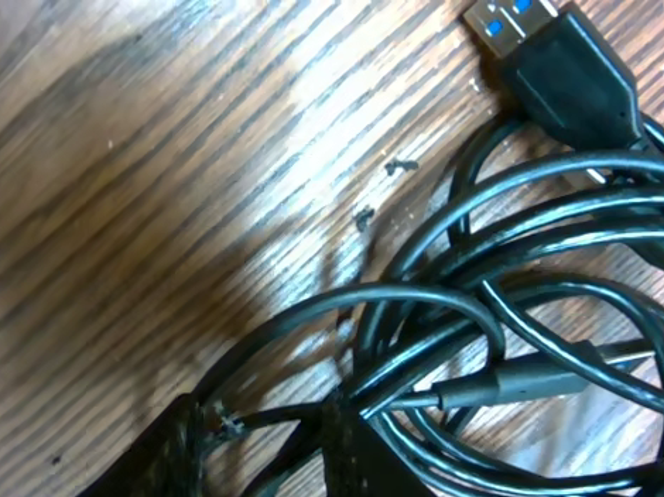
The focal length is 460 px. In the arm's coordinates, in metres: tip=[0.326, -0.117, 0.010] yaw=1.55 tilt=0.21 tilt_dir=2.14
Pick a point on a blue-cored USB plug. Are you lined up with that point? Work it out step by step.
Blue-cored USB plug: at (557, 64)
Where the gripper would land: (250, 364)
Offset right in the picture ~ 0.061 m
Offset up in the picture ~ 0.070 m
Picture right, in the arm's axes = (cos(yaw), sin(yaw)) = (cos(1.55), sin(1.55)) = (0.021, 1.000)
Picture up, in the arm's axes = (-sin(yaw), cos(yaw)) = (-1.000, 0.021)
Move = offset right * picture right + offset up * picture up = 0.061 * (0.021, 1.000) + 0.070 * (-1.000, 0.021) = (-0.069, 0.062) m
Goal = tip + move = (0.326, -0.117) + (-0.069, 0.062) = (0.257, -0.055) m
Distance to move = sqrt((-0.069)**2 + 0.062**2) = 0.093 m
Lined up (within 0.02 m)? 0.093 >= 0.02, so no
